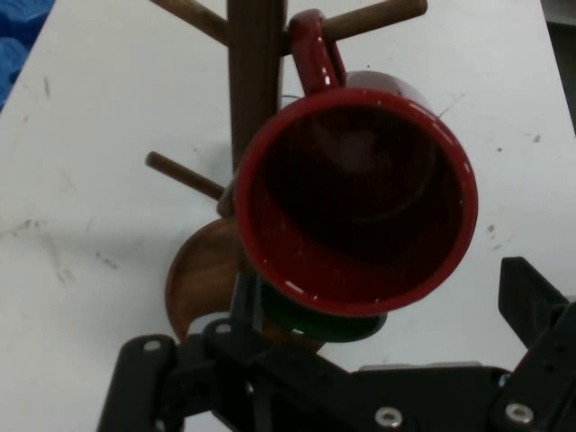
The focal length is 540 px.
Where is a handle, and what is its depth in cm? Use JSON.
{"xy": [317, 56], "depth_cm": 22.4}
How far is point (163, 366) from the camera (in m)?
0.120
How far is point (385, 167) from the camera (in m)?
0.302
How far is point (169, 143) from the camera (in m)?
0.533
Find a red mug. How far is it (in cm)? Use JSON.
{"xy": [356, 195], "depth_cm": 31.2}
